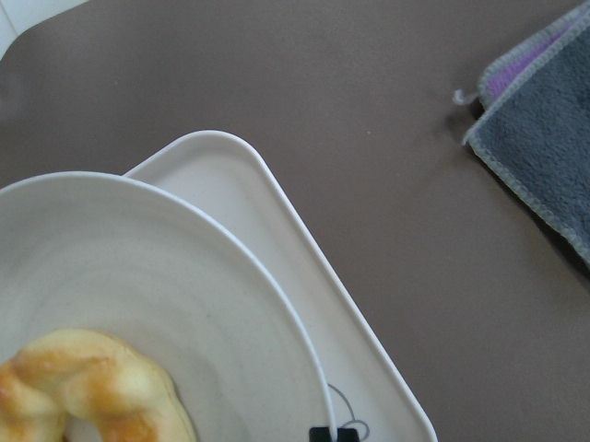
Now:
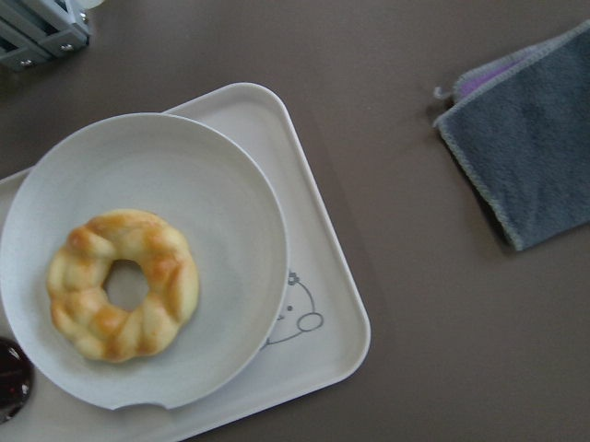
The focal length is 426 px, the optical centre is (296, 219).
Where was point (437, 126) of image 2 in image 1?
[468, 142]
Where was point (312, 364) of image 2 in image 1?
out of view
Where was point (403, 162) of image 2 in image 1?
[430, 197]
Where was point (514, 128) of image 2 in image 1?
[573, 124]
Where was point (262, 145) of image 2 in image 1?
[238, 208]
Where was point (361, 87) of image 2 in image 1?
[354, 106]
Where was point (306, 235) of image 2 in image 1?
[320, 319]
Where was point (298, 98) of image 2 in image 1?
[273, 137]
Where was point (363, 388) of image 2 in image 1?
out of view
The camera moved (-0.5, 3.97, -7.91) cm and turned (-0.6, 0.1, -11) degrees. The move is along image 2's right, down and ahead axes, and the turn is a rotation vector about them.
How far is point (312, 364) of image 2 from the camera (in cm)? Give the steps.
Same point in image 1: out of view, so can't triangulate
Depth: about 29.2 cm
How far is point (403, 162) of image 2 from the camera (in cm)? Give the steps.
Same point in image 1: (430, 197)
Lens distortion: small
Corrected for the turn = (430, 197) rotated by (0.6, -0.1, 11) degrees = (431, 218)
Shift in y = 218 - 162 = 56 px
Pixels from centre = 218 - 219 = -1 px
Depth = (focal length * move down - pixels from centre * move ahead) / shift = (426 * 3.97 - (-1) * (-7.91)) / 56 = (1691.22 - 7.91) / 56 = 1683.31 / 56 = 30.1 cm
